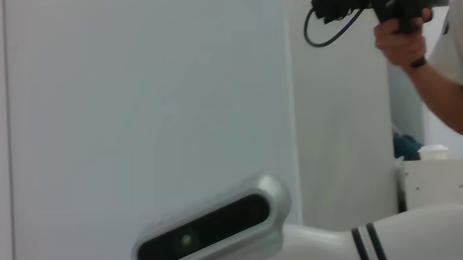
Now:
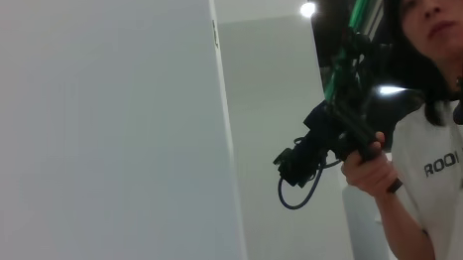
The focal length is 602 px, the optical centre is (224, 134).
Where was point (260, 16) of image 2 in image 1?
out of view
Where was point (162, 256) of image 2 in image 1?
[209, 104]
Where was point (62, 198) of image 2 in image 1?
[110, 44]
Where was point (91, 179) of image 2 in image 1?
[138, 24]
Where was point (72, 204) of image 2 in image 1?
[120, 50]
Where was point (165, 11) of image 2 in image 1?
out of view
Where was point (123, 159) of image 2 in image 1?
[170, 5]
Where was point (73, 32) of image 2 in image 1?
out of view
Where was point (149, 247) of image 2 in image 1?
[196, 95]
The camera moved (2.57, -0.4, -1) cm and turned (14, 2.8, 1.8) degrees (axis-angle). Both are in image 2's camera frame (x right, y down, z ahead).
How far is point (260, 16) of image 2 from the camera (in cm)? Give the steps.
Same point in image 1: out of view, so can't triangulate
Depth by eye ≈ 213.3 cm
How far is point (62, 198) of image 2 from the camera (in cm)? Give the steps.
Same point in image 1: (110, 44)
Lens distortion: small
Without the rotation = (110, 44) rotated by (-14, -2.8, -1.8) degrees = (79, 196)
Disparity in x = 79 − 62 = 17 px
Pixels from centre = 79 − 224 = -145 px
Depth = (focal length × move right − pixels from centre × move ahead) / disparity = (602 × 2.57 − (-145) × (-1)) / 17 = (1547.14 − 145) / 17 = 1402.14 / 17 = 82.5 cm
